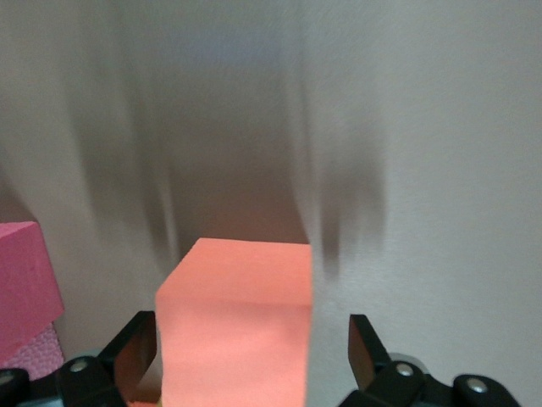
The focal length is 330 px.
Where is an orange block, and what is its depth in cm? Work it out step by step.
Location: (234, 304)
Endpoints: (157, 322), (309, 322)
Size in the image = 309 - 157 = 152 px
Actual size: about 5.6 cm
Depth = focal length * actual size / size in the image = 330 * 5.6 / 152 = 12.2 cm
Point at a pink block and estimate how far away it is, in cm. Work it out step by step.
Location: (30, 301)
Endpoints: (31, 222), (31, 338)
Size in the image = 338 - 222 = 116 px
Actual size: about 6.4 cm
Depth = focal length * actual size / size in the image = 330 * 6.4 / 116 = 18.2 cm
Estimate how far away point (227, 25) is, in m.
0.151
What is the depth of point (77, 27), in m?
0.156
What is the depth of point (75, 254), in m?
0.191
